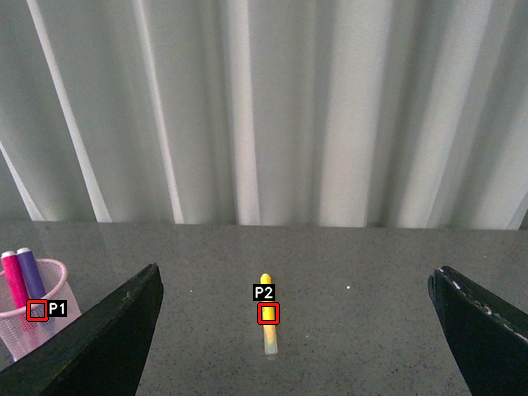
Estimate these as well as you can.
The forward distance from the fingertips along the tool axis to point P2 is 0.232 metres.
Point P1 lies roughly 0.352 metres from the fingertips.
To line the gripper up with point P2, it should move 0.003 metres to the left and 0.283 metres down.
